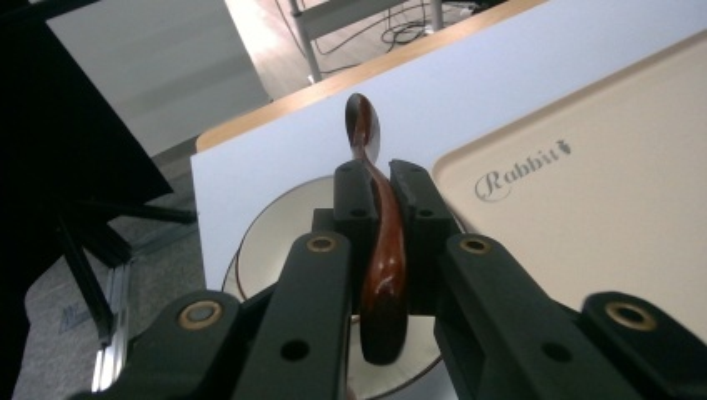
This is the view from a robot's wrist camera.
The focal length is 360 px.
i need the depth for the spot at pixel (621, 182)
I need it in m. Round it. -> about 0.28 meters
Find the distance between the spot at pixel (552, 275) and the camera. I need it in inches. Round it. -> about 9 inches
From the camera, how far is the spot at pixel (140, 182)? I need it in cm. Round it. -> about 127 centimeters
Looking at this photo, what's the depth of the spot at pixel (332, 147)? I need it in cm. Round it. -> about 41 centimeters
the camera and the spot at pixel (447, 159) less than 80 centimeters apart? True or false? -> true
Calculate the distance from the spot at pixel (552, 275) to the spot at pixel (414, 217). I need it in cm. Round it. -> about 20 centimeters
